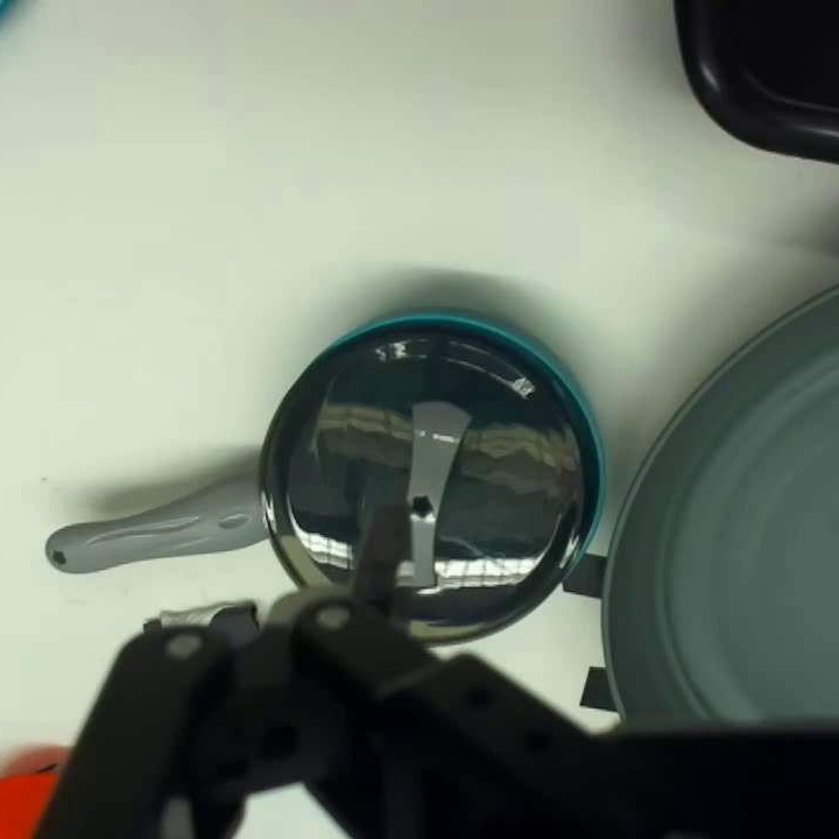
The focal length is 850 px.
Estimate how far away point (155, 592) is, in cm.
34.9
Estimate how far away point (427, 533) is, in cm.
28.0
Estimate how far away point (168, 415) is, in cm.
32.4
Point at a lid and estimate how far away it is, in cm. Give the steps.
Pixel: (429, 423)
Edges: (281, 406), (585, 542)
Size in the image = sqrt((585 - 281)^2 + (542 - 406)^2) = 333 px
True size: about 11.3 cm
Distance from the camera = focal length * true size / size in the image = 850 * 11.3 / 333 = 28.8 cm
